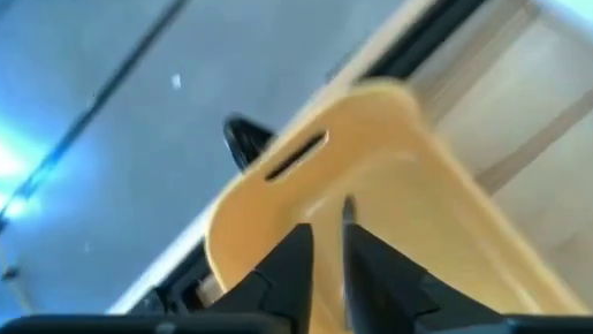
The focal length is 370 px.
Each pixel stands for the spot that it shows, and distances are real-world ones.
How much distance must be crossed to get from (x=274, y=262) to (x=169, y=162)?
4.870ft

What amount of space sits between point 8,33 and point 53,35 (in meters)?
0.439

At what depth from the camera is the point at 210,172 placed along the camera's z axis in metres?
1.386

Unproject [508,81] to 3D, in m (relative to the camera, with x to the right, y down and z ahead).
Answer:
(0.134, -0.054, 0.236)

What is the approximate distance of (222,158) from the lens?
1.374 m

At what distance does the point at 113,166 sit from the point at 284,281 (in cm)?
173.2

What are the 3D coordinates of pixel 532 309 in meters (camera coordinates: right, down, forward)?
(0.133, 0.080, 0.205)

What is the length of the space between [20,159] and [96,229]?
0.724 m

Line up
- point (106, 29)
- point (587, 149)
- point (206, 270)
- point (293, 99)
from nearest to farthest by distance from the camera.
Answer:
point (587, 149), point (206, 270), point (293, 99), point (106, 29)

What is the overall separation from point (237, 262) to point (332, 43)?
1.147 metres

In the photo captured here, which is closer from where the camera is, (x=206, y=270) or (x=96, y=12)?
(x=206, y=270)

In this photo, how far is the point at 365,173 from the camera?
261 millimetres

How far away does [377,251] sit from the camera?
0.275 feet

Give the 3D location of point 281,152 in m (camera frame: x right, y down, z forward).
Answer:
(-0.009, -0.009, 0.225)

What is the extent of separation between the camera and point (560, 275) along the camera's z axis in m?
0.205

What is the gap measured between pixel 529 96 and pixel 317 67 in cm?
109.0

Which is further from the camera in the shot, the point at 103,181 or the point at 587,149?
the point at 103,181

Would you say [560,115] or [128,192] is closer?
[560,115]

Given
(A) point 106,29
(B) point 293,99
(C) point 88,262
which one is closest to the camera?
(B) point 293,99

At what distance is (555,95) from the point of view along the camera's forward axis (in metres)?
0.223

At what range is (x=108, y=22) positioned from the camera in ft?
5.896

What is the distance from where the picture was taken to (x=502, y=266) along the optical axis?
21.6 centimetres

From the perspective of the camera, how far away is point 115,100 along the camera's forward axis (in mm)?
1676
